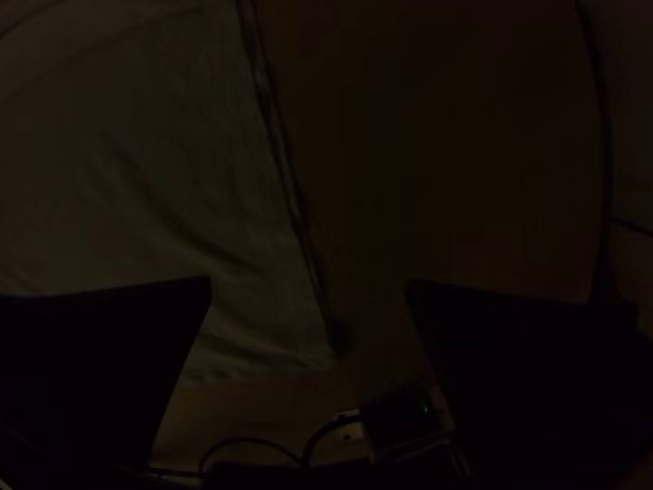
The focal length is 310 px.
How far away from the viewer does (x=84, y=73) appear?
0.140 meters

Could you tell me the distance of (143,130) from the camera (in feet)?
0.539

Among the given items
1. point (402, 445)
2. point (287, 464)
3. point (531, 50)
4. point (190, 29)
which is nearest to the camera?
point (190, 29)

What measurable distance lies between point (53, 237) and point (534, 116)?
1.304 feet

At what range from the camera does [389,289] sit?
0.224 m

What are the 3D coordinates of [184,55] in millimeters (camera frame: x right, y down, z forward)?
(-87, -114, 150)

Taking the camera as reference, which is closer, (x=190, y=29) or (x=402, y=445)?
(x=190, y=29)

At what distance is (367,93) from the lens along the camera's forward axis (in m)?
0.175

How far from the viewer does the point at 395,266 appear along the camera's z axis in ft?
0.716

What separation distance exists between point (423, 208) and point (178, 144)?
16.6cm

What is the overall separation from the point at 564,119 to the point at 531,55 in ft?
0.208

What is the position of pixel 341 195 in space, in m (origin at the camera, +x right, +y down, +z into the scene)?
(0.010, -0.031, 0.196)

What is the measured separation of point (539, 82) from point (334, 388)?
0.310 metres

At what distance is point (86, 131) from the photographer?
15.6 centimetres

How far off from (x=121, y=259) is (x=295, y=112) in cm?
16.3

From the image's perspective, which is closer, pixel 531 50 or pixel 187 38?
pixel 187 38

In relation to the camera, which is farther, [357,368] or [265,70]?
[357,368]

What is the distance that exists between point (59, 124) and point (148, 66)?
0.278ft

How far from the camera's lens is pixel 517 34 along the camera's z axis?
16.8 cm

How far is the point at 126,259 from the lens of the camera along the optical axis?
19.3cm

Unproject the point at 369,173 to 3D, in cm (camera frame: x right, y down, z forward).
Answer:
(2.8, -4.5, 19.3)

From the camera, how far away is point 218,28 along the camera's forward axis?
0.482 ft

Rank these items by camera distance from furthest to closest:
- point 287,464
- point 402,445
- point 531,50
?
point 287,464
point 402,445
point 531,50
